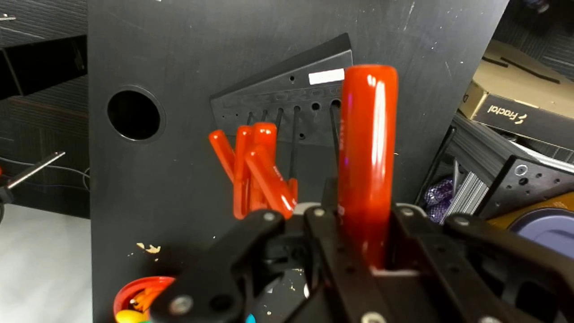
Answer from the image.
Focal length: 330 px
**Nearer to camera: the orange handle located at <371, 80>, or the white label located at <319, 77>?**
orange handle

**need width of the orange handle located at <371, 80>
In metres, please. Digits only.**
0.021

